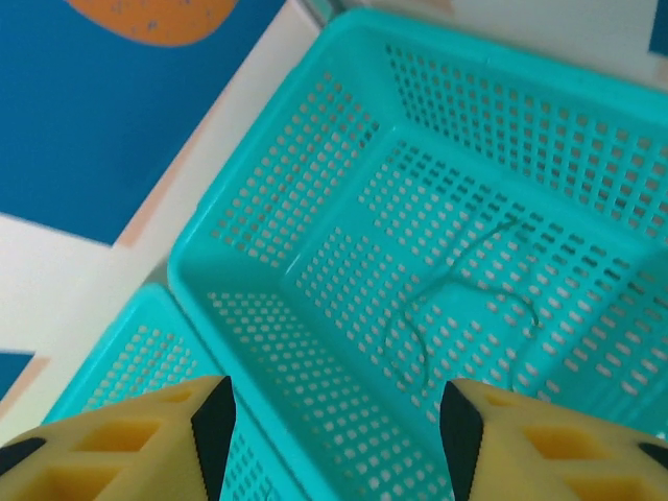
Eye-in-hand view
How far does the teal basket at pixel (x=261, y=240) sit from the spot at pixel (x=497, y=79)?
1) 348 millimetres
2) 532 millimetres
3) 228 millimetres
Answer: 3
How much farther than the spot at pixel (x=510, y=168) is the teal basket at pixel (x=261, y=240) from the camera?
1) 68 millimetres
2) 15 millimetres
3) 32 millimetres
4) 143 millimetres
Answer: 1
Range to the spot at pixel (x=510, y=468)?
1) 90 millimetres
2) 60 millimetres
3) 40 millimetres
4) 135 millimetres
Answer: 2
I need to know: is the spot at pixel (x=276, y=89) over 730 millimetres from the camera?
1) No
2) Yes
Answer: 1
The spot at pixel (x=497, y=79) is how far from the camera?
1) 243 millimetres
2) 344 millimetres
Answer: 1
